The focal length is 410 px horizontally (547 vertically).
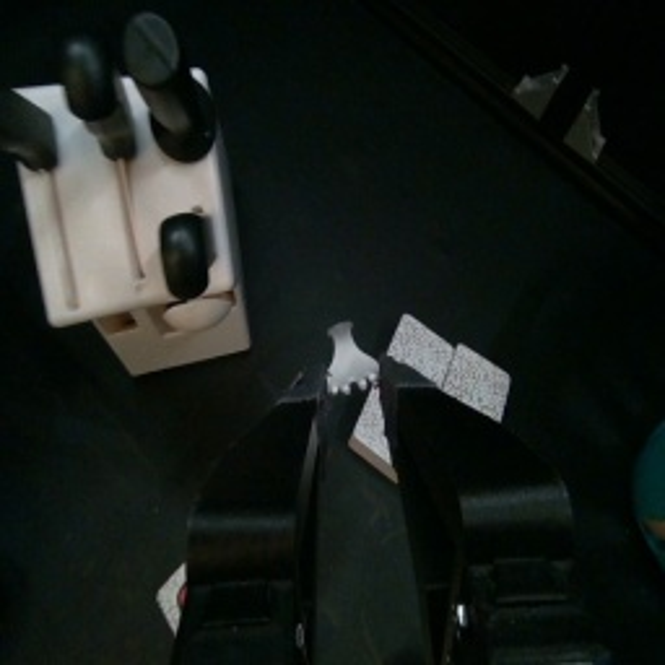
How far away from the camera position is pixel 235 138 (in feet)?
1.07

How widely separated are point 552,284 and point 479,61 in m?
0.17

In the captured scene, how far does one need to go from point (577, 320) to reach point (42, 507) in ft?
1.20

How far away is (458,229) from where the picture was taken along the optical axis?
0.32m

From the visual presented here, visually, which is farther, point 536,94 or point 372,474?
point 536,94

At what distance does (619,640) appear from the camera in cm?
23.6

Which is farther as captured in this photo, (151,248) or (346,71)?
(346,71)

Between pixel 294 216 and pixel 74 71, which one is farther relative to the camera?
pixel 294 216

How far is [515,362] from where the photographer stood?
286mm

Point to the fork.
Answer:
(336,367)

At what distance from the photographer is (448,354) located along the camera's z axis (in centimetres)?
26.9

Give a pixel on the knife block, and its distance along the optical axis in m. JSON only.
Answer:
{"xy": [131, 222], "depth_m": 0.155}

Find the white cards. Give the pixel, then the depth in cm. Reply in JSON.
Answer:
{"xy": [448, 372], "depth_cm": 26.5}

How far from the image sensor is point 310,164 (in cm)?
32.5

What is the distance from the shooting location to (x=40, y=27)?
0.34m

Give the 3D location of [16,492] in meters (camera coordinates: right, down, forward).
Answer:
(-0.181, 0.068, 0.231)

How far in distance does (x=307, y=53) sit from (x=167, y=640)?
13.92 inches

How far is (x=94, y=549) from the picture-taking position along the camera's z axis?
22.5cm

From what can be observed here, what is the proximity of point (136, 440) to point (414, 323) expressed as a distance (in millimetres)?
183

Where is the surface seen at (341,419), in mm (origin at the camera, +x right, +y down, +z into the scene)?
(6, 41, 264)
